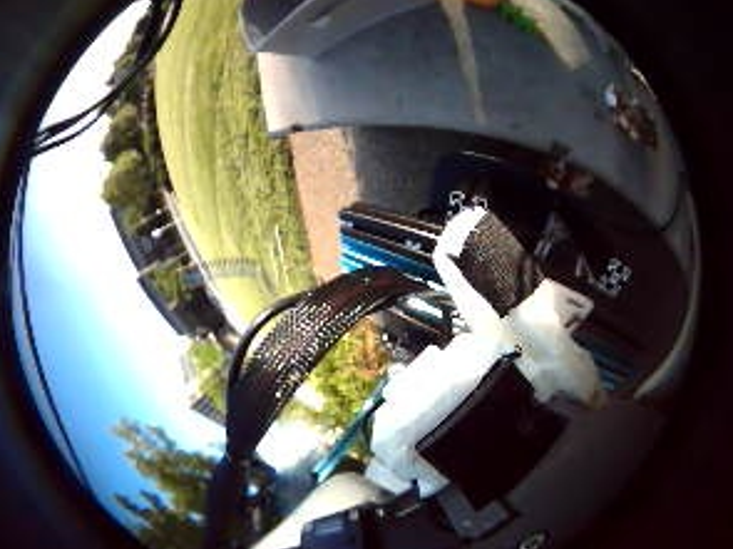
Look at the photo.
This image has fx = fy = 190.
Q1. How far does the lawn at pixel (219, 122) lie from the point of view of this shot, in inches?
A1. It's about 54.0 in away.

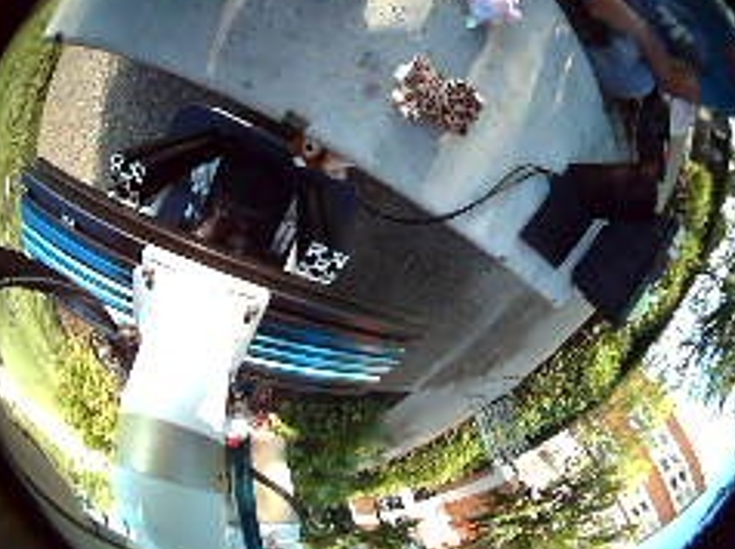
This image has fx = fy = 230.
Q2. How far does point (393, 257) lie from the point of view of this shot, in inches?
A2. It's about 45.2 in away.

